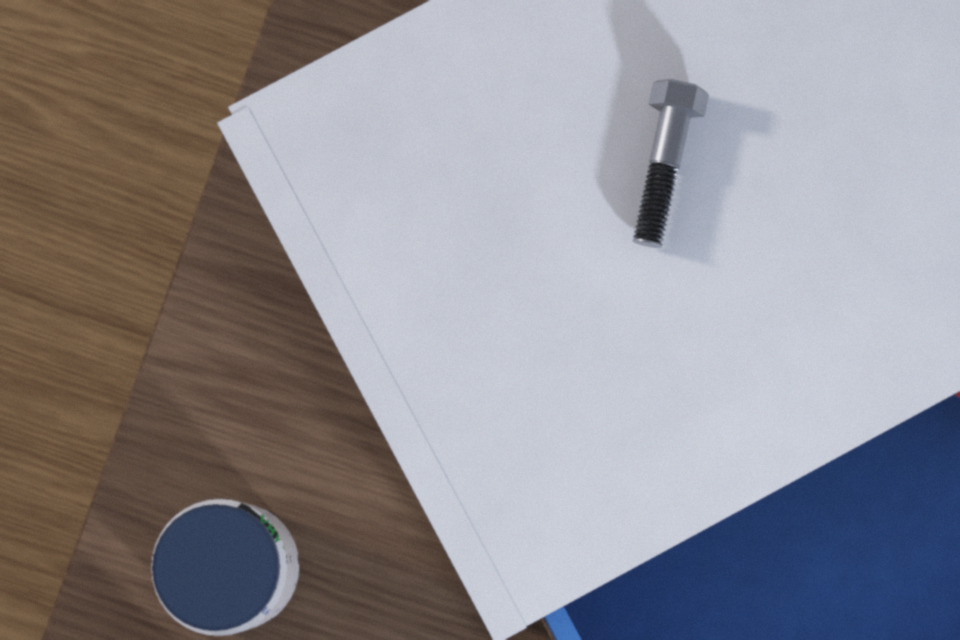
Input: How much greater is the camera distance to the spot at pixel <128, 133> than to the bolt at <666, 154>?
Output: 4.2 feet.
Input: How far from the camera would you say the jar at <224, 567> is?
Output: 4.0 feet.
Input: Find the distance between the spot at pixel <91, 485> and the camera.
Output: 7.0 feet.
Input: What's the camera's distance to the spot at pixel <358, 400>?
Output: 4.4 feet.
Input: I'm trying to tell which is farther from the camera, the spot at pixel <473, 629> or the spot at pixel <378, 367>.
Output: The spot at pixel <473, 629>.
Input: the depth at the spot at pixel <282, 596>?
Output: 4.1 feet.
